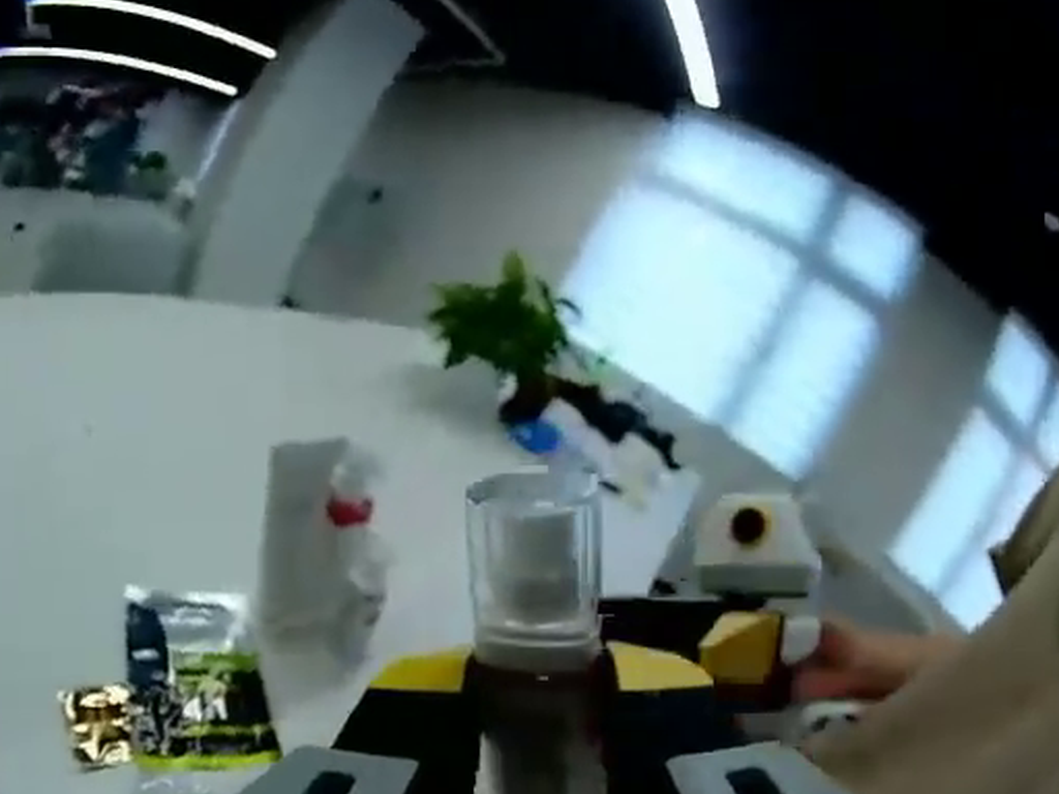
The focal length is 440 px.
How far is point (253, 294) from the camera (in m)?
2.383
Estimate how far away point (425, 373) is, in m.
1.166
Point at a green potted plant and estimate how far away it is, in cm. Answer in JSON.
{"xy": [507, 325], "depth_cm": 98.4}
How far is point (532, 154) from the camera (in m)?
2.235
